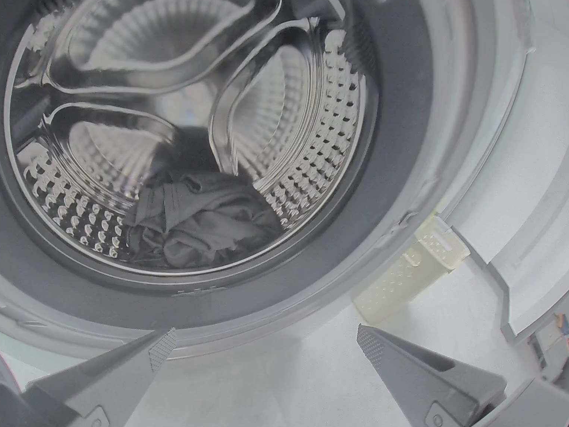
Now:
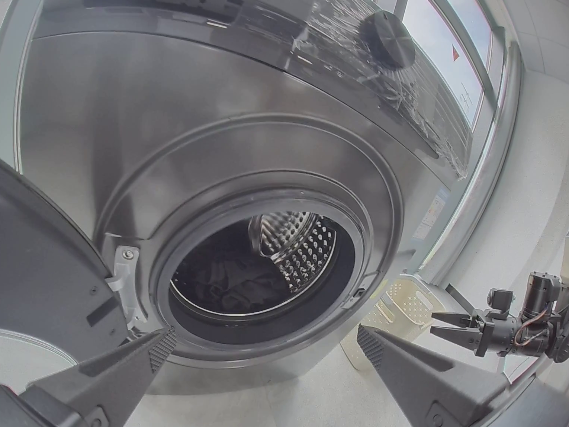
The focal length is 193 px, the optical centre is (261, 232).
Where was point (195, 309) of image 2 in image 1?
[112, 271]
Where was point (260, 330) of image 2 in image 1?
[235, 295]
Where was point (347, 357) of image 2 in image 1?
[357, 308]
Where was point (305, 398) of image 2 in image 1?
[311, 364]
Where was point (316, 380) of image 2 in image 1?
[323, 340]
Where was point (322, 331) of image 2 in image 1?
[338, 287]
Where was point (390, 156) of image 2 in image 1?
out of view
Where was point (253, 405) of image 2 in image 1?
[248, 382]
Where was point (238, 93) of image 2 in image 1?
out of view
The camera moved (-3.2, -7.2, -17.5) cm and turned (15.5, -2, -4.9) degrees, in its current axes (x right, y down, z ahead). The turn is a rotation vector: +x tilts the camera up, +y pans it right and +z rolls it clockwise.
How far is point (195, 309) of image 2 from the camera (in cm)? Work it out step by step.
In image 1: (112, 271)
Lens distortion: too large to triangulate
Depth by eye: about 33.5 cm
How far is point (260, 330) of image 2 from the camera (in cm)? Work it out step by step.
In image 1: (235, 295)
Lens distortion: too large to triangulate
Depth by eye: about 37.0 cm
